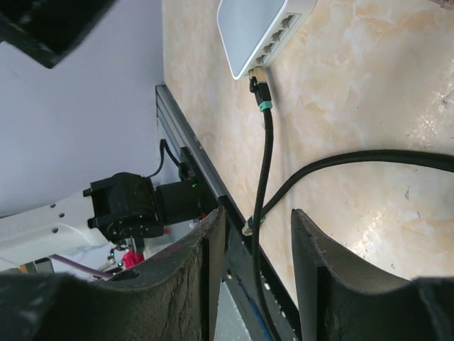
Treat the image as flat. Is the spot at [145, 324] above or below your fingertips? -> Below.
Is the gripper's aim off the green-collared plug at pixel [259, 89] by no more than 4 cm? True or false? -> True.
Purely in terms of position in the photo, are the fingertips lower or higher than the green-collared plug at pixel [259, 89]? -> Lower.
